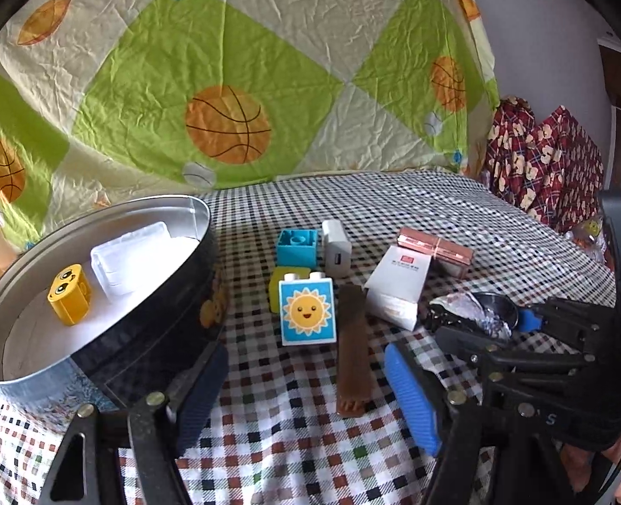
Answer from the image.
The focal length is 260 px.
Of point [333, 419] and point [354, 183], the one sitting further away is point [354, 183].
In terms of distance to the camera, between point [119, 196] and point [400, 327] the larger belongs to point [119, 196].
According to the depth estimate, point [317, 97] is 18 in from the camera.
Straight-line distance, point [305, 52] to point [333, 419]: 22 in.
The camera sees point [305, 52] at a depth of 16 in.
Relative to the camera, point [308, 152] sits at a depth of 20 in.
